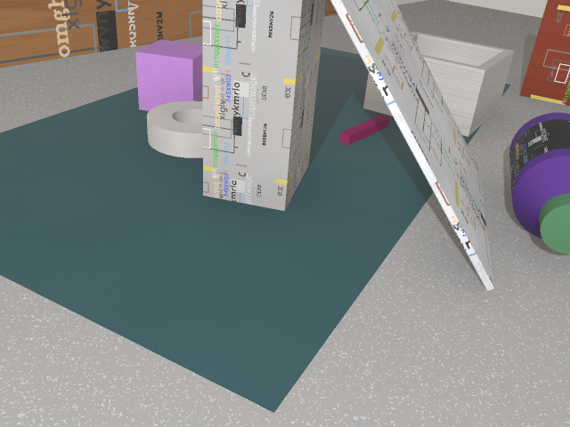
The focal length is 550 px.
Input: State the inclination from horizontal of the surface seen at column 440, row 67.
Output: 90°
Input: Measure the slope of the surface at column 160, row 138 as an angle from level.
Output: 90°
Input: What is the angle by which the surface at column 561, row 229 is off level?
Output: 90°
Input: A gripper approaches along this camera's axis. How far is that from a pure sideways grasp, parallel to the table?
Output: 30°
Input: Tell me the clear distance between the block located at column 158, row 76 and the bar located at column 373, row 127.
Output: 12.5 cm
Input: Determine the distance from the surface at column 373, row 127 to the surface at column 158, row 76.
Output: 18.2 cm
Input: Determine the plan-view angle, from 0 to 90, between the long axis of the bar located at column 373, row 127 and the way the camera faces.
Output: 37°
